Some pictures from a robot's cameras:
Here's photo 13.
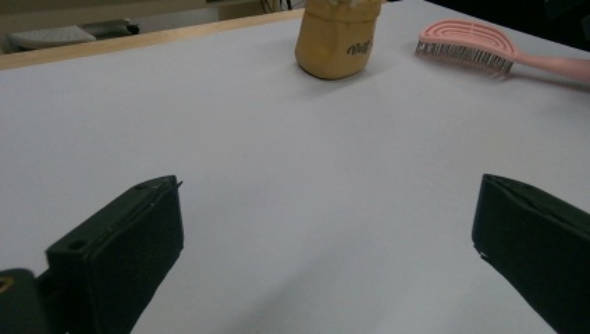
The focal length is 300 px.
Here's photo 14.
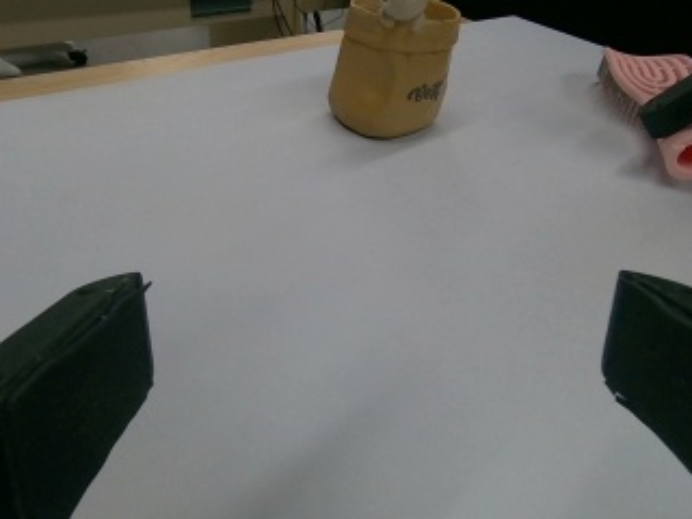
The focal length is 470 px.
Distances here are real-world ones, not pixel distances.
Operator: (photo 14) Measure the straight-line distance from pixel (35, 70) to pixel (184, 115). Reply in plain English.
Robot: Taking depth into account, pixel (35, 70) and pixel (184, 115) are 184.1cm apart.
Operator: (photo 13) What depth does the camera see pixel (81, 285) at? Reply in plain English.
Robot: The camera is separated from pixel (81, 285) by 5.4cm.
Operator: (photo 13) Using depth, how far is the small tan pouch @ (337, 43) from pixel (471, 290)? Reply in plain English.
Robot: The small tan pouch @ (337, 43) and pixel (471, 290) are 23.6cm apart.
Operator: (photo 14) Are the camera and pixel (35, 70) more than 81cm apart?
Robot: yes
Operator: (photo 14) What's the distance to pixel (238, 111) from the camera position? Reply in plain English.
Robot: The z-distance from the camera to pixel (238, 111) is 34.4cm.
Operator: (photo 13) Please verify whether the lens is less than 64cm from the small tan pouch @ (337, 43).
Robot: yes
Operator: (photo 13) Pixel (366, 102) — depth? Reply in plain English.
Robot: Pixel (366, 102) appears at a camera distance of 29.8cm.
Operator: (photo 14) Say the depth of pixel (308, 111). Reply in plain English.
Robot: The camera is separated from pixel (308, 111) by 35.7cm.
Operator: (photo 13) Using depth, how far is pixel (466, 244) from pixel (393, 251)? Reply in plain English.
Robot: In the real scene, pixel (466, 244) and pixel (393, 251) are separated by 4.8cm, point to point.
